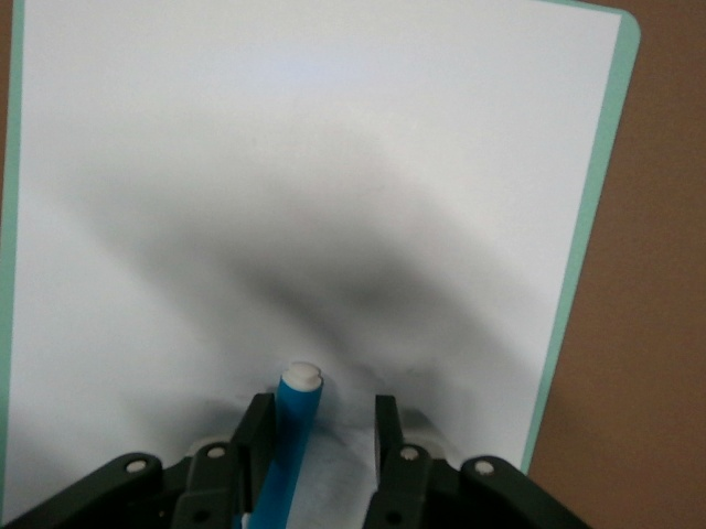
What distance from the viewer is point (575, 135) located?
0.158m

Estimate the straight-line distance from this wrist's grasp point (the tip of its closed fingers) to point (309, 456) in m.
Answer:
0.022

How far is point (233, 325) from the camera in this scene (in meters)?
0.167

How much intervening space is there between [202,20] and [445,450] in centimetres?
18.9

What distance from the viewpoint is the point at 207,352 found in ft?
0.553

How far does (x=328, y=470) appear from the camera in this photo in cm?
17.5

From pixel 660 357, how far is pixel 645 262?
0.040 meters

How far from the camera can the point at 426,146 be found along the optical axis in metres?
0.158

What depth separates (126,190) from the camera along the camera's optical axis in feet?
0.526

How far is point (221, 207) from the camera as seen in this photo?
16.1 cm

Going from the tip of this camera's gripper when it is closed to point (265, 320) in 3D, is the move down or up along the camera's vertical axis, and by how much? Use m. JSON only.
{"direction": "up", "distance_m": 0.039}

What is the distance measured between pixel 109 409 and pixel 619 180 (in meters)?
0.220

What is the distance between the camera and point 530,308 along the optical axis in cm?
16.6

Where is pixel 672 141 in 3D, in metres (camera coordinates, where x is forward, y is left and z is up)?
(0.160, -0.120, 0.047)

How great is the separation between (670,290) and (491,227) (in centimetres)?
7.7

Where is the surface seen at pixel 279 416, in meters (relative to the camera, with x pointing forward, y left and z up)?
(0.159, 0.028, -0.056)

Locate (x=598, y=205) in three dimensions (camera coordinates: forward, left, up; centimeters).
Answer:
(16.3, -9.3, 2.3)

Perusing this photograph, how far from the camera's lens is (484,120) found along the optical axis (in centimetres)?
15.7

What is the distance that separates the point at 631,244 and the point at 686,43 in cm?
7.5

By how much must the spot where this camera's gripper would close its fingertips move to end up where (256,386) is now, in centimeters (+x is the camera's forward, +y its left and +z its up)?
(0.6, 2.9, 1.2)

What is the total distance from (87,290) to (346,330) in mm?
103

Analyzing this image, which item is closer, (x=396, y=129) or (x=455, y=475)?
(x=455, y=475)

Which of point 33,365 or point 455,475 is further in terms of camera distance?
point 33,365

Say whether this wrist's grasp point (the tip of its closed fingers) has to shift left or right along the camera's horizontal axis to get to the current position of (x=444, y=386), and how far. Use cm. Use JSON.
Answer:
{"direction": "right", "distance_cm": 4.6}
